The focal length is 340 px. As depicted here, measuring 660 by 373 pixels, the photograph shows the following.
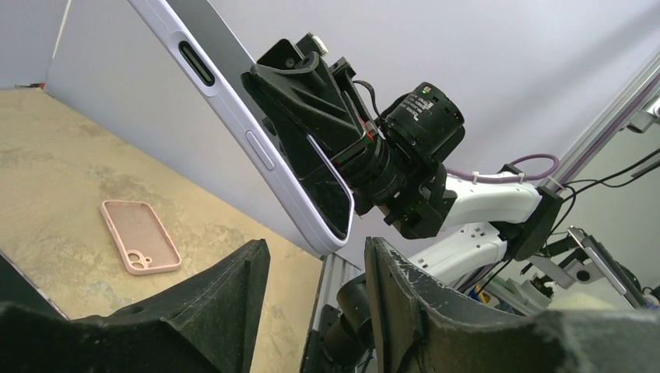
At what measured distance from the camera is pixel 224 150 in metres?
0.732

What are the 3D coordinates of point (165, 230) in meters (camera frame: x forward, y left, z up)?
(0.531, 0.271, -0.065)

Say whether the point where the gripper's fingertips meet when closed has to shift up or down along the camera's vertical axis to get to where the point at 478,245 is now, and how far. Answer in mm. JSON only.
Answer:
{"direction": "down", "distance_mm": 55}

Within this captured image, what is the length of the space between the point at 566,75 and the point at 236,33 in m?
0.641

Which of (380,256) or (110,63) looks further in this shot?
(110,63)

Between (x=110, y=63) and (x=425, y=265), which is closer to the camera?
(x=425, y=265)

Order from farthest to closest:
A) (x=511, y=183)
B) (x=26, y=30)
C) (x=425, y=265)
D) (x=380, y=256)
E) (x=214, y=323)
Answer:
(x=26, y=30), (x=425, y=265), (x=511, y=183), (x=380, y=256), (x=214, y=323)

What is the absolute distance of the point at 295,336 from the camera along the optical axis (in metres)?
0.523

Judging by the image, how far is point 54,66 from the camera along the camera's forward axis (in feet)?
2.339

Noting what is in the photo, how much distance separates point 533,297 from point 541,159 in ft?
2.585

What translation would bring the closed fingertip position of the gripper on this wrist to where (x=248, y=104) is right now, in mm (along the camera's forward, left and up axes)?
(17, 35, 67)

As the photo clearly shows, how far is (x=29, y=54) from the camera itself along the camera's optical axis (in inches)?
25.85

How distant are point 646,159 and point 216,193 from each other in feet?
2.633

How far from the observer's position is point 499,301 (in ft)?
3.930

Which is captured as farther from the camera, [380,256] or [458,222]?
[458,222]

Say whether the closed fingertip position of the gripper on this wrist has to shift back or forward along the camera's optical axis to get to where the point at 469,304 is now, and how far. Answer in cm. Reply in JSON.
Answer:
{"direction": "back", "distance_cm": 7.2}

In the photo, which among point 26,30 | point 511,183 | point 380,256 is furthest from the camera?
point 26,30

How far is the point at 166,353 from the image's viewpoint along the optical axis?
5.7 cm

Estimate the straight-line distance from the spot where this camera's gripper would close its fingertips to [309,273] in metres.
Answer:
0.559

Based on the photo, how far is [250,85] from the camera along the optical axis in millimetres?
168

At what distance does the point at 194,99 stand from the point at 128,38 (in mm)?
177

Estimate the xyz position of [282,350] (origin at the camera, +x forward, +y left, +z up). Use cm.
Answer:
(48.3, 7.6, -23.4)

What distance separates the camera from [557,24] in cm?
60.1

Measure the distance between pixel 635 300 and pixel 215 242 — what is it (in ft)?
2.247

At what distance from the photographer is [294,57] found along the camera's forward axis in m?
0.298

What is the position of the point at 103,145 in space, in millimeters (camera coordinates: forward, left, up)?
(645, 450, 86)

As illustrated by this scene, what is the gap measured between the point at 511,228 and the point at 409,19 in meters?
0.416
